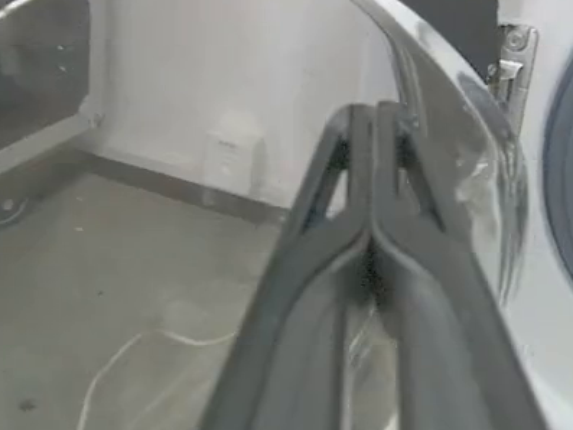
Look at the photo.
closer to viewer the spot at (x=536, y=58) vs the spot at (x=544, y=375)	the spot at (x=536, y=58)
closer to viewer the spot at (x=560, y=25) vs the spot at (x=570, y=299)	the spot at (x=560, y=25)
Euclidean distance the spot at (x=547, y=127) to the spot at (x=544, y=375)	194 mm
the spot at (x=547, y=127) distance from viewpoint	446 mm
